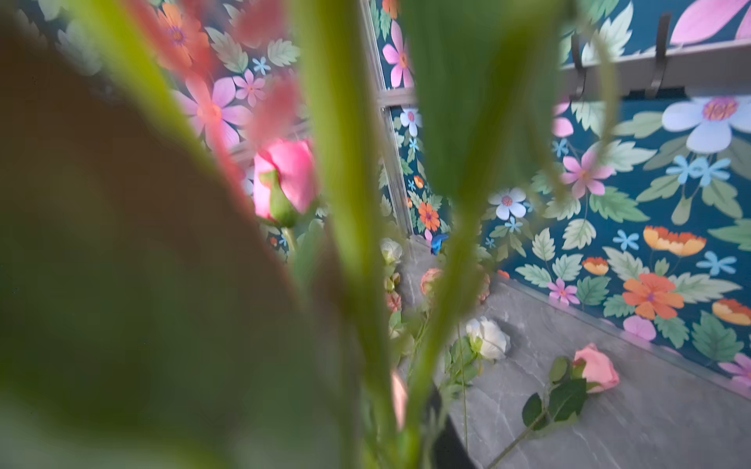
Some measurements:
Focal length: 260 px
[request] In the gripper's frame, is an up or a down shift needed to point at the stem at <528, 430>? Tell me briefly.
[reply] Go down.
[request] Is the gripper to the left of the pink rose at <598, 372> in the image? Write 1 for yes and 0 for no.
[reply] 1
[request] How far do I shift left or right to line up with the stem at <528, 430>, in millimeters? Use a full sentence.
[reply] Seen from the wrist camera, the stem at <528, 430> is offset from the fingertips by 192 millimeters right.
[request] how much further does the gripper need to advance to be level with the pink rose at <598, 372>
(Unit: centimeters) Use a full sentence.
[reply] Looking down the gripper's axis, the fingertips are behind the pink rose at <598, 372> by 19.5 centimeters.
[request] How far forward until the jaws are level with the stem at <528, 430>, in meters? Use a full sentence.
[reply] The remaining forward travel before the fingers are even with the stem at <528, 430> is 0.148 meters.
